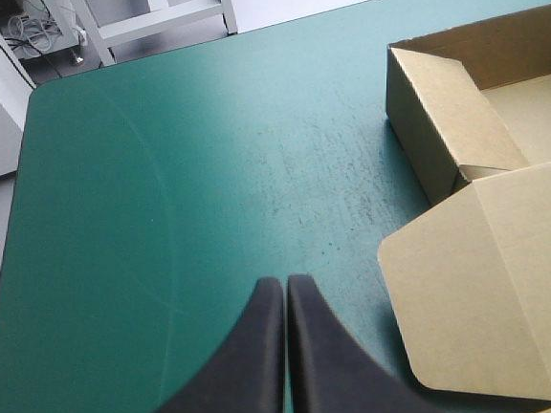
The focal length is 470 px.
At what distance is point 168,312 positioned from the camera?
0.492 meters

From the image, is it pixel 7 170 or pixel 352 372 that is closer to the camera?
pixel 352 372

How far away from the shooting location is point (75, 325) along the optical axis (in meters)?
0.500

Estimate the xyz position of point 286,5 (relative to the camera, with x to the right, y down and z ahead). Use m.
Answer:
(0.053, -0.969, 2.242)

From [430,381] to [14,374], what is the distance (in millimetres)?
392

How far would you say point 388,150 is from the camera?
0.574 m

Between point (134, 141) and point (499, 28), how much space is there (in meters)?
0.480

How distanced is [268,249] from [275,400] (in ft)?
1.463

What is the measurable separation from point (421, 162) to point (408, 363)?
0.699 ft

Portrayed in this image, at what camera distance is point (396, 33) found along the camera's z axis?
2.303ft

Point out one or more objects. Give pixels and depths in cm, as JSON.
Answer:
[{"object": "box", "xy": [494, 267], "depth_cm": 34.0}]

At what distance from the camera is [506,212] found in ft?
1.129

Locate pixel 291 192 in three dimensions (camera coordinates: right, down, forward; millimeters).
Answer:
(19, -17, 558)

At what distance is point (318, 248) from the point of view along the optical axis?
0.509m

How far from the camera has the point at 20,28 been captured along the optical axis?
215.4 cm

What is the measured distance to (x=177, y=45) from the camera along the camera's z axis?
2.182 meters

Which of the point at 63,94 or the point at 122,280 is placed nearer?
the point at 122,280
